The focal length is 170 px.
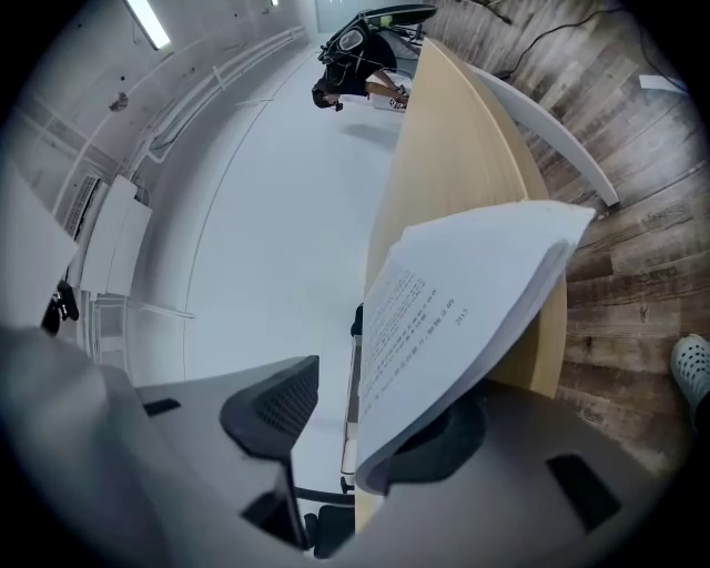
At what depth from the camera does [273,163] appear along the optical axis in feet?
3.911

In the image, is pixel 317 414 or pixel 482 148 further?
pixel 317 414

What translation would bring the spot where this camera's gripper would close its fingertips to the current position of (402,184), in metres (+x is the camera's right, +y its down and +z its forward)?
(0.106, -0.252, 0.206)

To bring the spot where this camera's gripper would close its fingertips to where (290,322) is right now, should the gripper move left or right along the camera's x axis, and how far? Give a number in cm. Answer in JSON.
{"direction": "left", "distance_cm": 40.3}

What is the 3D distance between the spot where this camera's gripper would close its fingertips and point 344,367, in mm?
1008

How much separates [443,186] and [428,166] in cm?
6.0

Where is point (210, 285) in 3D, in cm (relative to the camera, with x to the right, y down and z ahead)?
(-108.6, 3.5, 103.7)

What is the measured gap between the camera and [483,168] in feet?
0.275

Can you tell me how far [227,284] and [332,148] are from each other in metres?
1.388

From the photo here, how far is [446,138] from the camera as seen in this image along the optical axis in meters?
0.127

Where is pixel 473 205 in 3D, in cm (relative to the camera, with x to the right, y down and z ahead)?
(8.4, -5.4, 9.9)

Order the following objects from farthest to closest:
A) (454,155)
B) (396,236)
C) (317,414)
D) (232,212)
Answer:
(232,212), (317,414), (396,236), (454,155)

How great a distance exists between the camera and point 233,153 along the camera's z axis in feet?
4.023

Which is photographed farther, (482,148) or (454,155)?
(454,155)

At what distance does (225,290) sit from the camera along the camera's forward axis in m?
1.034

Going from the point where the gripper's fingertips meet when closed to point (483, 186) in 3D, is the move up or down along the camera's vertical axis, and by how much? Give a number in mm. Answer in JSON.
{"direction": "up", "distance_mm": 115}

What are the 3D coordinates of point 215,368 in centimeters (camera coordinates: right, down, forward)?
(-102.6, 65.2, 94.8)

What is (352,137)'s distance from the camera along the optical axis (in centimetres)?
124.6

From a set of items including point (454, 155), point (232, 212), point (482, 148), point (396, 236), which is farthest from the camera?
point (232, 212)

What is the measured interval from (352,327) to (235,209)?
1285mm

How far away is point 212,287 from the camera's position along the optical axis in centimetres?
103.5

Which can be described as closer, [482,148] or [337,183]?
[482,148]

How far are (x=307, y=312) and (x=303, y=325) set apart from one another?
0.294 feet

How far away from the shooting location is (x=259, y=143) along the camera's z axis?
1236 mm

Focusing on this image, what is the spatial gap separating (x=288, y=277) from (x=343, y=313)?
423mm

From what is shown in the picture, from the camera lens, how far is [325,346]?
1.000 metres

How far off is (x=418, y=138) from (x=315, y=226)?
981mm
